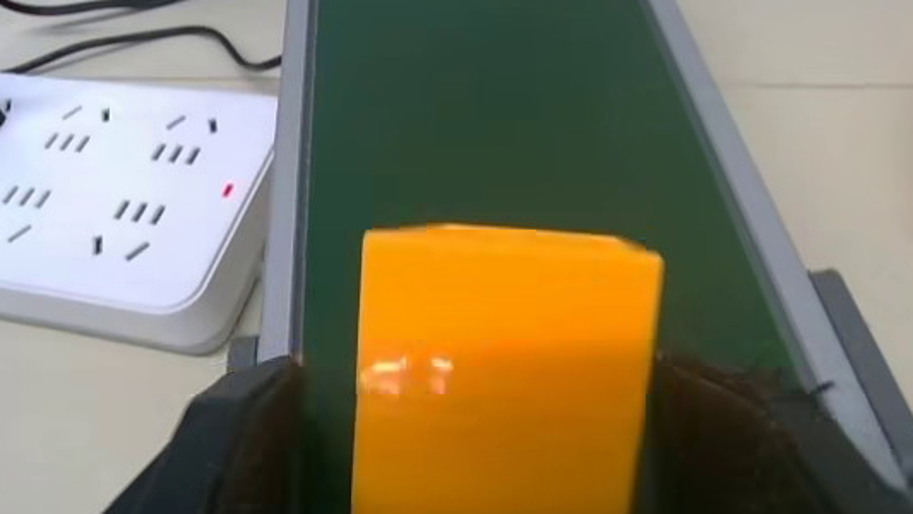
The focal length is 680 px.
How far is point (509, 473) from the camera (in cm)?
8.6
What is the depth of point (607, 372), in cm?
8.6
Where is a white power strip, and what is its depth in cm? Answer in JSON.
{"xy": [67, 211], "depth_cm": 23.7}
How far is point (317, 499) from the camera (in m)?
0.10
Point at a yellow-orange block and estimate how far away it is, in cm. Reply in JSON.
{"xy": [494, 434], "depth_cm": 8.6}
